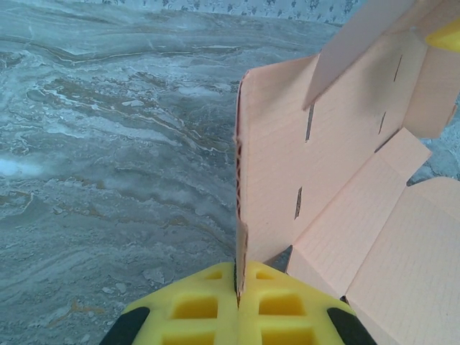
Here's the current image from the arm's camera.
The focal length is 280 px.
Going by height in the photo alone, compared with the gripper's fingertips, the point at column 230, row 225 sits higher.
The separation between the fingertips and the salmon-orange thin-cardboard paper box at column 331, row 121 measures 3.3 in.
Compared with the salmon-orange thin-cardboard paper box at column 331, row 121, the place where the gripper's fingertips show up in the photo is lower.
